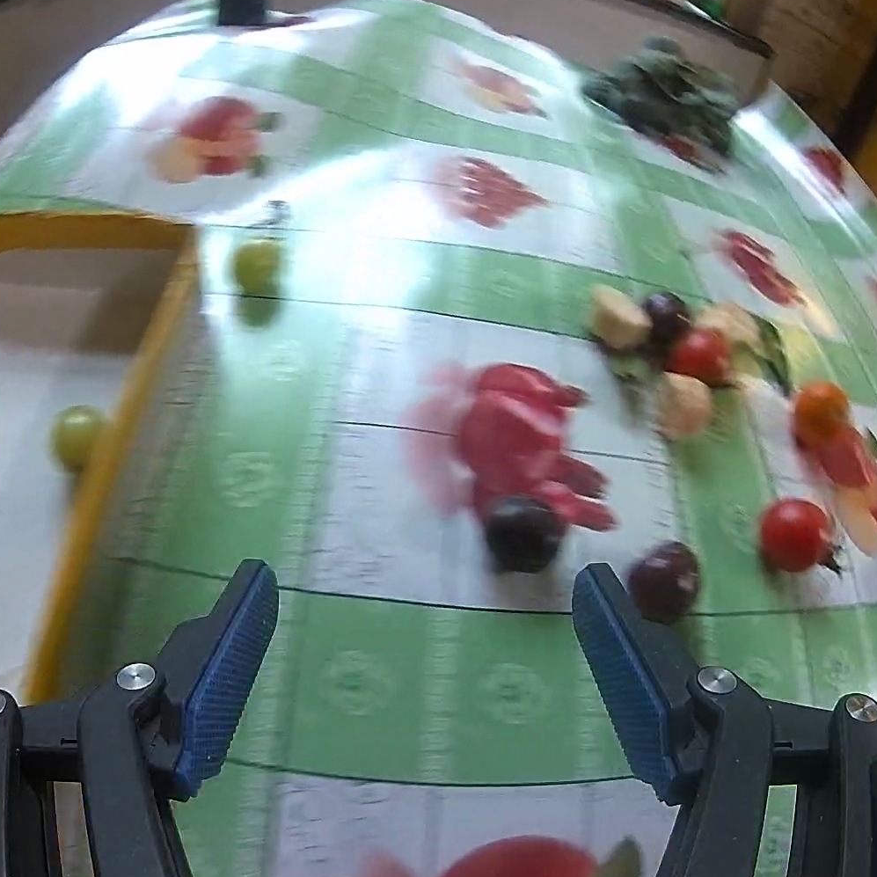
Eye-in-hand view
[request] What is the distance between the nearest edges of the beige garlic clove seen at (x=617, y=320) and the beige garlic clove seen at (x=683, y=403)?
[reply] 3 cm.
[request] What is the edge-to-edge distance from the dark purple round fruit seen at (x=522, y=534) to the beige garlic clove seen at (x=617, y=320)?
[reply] 11 cm.
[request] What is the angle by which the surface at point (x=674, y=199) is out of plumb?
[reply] 90°.
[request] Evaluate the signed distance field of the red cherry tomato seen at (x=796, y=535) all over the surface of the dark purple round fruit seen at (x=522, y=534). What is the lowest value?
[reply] 9 cm.
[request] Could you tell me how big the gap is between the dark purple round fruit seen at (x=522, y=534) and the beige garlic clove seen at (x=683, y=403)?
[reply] 8 cm.
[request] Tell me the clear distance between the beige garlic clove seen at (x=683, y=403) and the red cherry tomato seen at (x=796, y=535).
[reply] 5 cm.
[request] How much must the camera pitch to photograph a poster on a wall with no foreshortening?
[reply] 54°.
